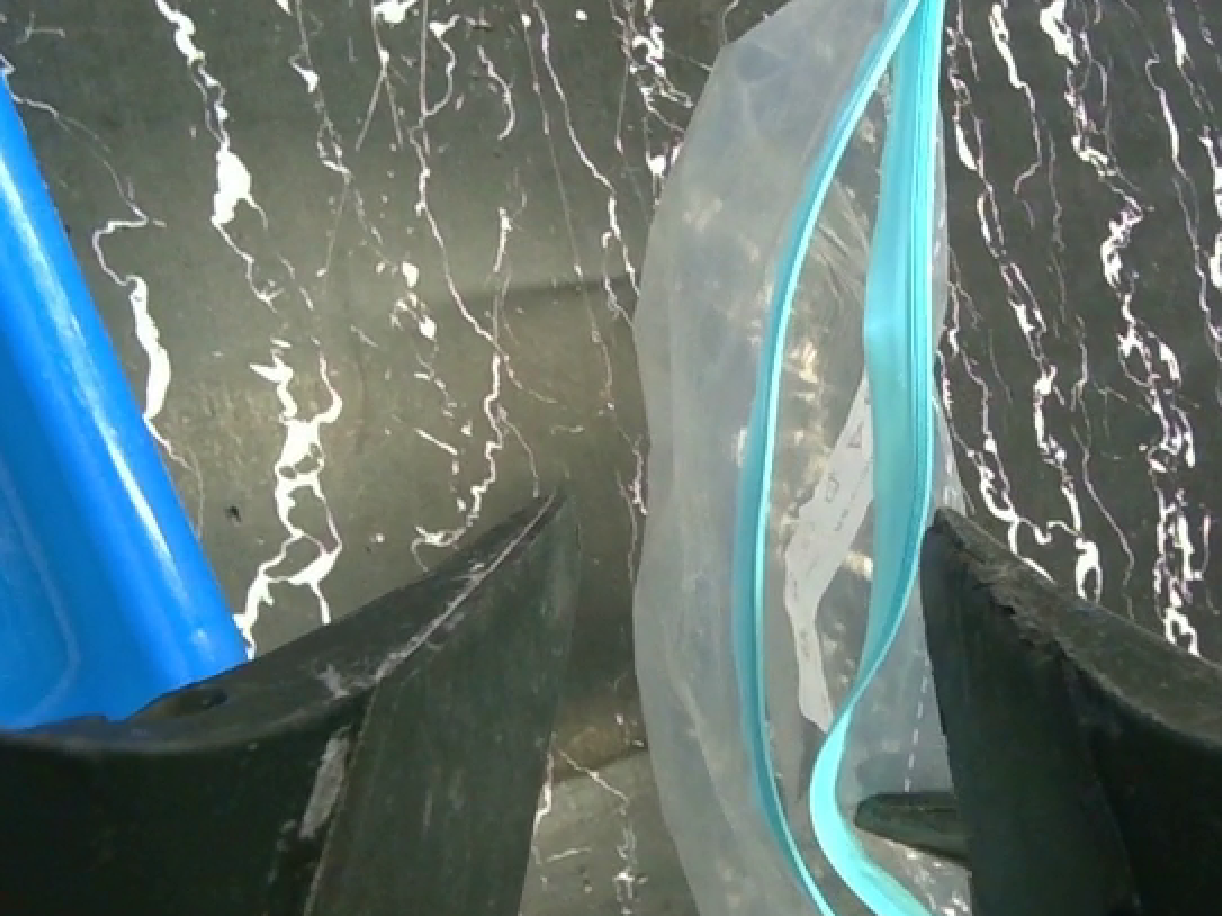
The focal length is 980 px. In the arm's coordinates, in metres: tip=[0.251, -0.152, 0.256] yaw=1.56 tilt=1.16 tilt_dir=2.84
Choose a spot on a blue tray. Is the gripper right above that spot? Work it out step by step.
Blue tray: pixel (21, 602)
Where the gripper would land: (393, 559)
Gap right in the picture ≈ -0.110 m
Gap up in the picture ≈ -0.015 m
Picture right, in the arm's axes = (cos(yaw), sin(yaw)) = (cos(1.56), sin(1.56)) = (0.011, 1.000)
Picture up, in the arm's axes = (-sin(yaw), cos(yaw)) = (-1.000, 0.011)
Move = gap right * picture right + gap up * picture up = -0.110 * (0.011, 1.000) + (-0.015) * (-1.000, 0.011) = (0.014, -0.110) m
Goal = tip + move = (0.251, -0.152) + (0.014, -0.110) = (0.265, -0.262) m
Length of the move = sqrt(0.014^2 + (-0.110)^2) = 0.111 m
Lined up (within 0.02 m)? 0.111 >= 0.02, so no
